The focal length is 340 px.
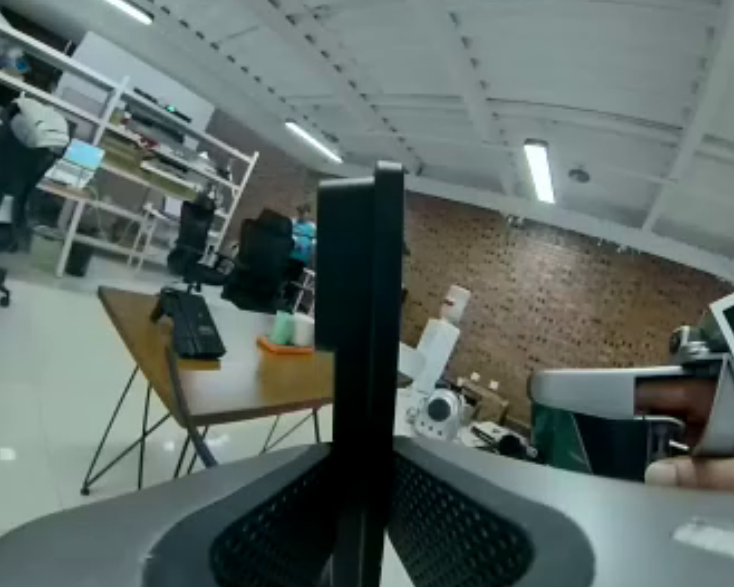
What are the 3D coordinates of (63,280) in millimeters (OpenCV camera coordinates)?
(-2406, -53, 2097)

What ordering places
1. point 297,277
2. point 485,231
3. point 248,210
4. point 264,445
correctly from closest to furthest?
point 264,445 → point 485,231 → point 297,277 → point 248,210

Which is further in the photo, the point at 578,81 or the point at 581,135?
the point at 581,135

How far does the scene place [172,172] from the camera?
3510 millimetres

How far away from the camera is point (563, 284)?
11.408ft

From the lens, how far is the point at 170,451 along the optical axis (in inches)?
51.16

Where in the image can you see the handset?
(360,355)

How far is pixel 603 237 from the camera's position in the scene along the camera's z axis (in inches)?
128.04

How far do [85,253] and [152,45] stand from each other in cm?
260.3

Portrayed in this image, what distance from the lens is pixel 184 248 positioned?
2.684 m

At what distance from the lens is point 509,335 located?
3.694 metres

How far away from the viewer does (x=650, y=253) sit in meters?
3.000

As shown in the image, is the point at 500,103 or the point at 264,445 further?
the point at 500,103

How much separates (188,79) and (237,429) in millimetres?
4071

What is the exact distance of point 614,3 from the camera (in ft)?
3.852

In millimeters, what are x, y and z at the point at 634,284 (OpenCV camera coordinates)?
(2835, -39, 3082)

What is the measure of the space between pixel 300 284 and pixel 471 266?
2.214 meters

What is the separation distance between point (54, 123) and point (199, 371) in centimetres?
167.9
